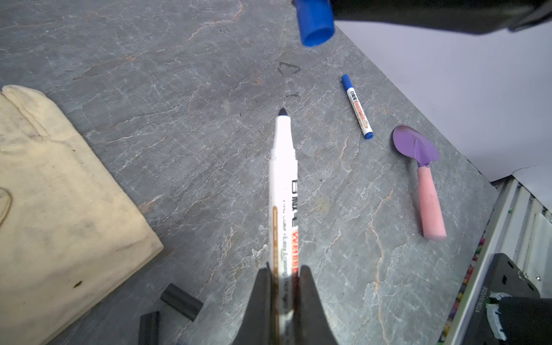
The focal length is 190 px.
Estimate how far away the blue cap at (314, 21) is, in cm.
7.1
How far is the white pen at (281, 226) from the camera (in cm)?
7.2
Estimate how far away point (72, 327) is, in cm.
14.7
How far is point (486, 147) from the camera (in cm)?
41.9
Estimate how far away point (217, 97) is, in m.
0.28
